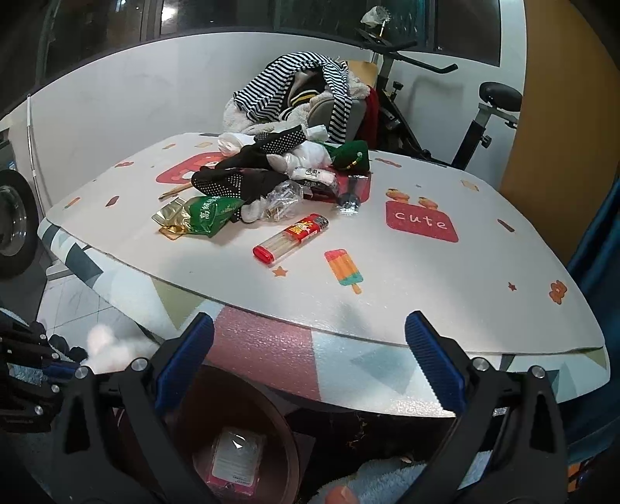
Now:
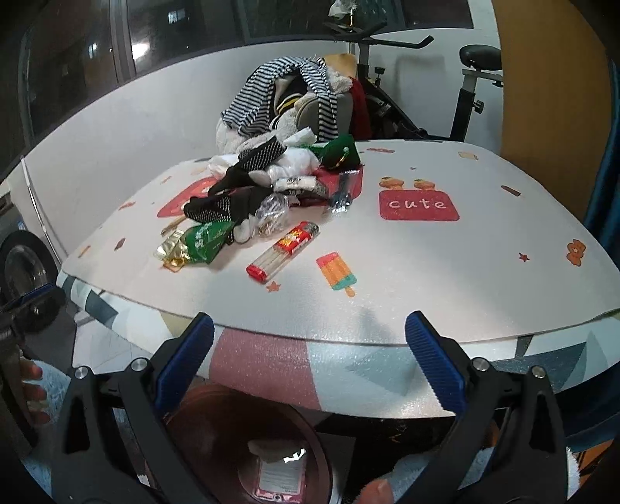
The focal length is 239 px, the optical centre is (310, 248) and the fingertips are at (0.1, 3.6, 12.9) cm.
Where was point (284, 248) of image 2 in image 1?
[294, 236]
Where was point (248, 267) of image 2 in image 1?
[255, 247]
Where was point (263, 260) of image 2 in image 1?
[271, 243]
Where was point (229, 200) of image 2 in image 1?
[241, 178]
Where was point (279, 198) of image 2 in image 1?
[294, 186]
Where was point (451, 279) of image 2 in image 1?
[448, 293]
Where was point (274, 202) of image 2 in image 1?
[287, 189]
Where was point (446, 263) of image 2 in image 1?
[444, 278]
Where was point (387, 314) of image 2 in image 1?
[390, 315]
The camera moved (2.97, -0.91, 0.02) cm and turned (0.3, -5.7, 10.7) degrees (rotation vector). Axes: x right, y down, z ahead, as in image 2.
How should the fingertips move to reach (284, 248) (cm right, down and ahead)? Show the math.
Same point in image 1: (294, 236)
Lens distortion: small
Without the rotation = (294, 236) rotated by (-0.3, 5.7, -10.7) degrees = (316, 238)
Shift in x = 316 - 284 = 32 px
Pixels from centre = 316 - 310 = 6 px
Depth = (focal length * move right - pixels from centre * move ahead) / shift = (239 * 2.97 - 6 * 0.02) / 32 = (709.83 - 0.12) / 32 = 709.71 / 32 = 22.2 cm
Right of the camera = (x - centre x) * depth / focal length = (284 - 310) * 22.2 / 239 = -2.4 cm
Down from the camera = (y - centre y) * depth / focal length = (248 - 248) * 22.2 / 239 = 0.0 cm
From the fingertips = (right, down, depth) - fingertips = (-2.4, 0.0, 22.2) - (0.1, 3.6, 12.9) = (-2.5, -3.6, 9.3) cm
Between the fingers? no
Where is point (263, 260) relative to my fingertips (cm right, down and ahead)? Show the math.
Same point in image 1: (271, 243)
Lens distortion: small
Without the rotation = (271, 243) rotated by (-0.3, 5.7, -10.7) degrees = (295, 249)
Shift in x = 295 - 263 = 32 px
Pixels from centre = 295 - 310 = -15 px
Depth = (focal length * move right - pixels from centre * move ahead) / shift = (239 * 2.97 - (-15) * 0.02) / 32 = (709.83 - (-0.3)) / 32 = 710.13 / 32 = 22.2 cm
Right of the camera = (x - centre x) * depth / focal length = (263 - 310) * 22.2 / 239 = -4.4 cm
Down from the camera = (y - centre y) * depth / focal length = (260 - 248) * 22.2 / 239 = 1.1 cm
From the fingertips = (right, down, depth) - fingertips = (-4.4, 1.1, 22.2) - (0.1, 3.6, 12.9) = (-4.5, -2.5, 9.3) cm
Between the fingers? no
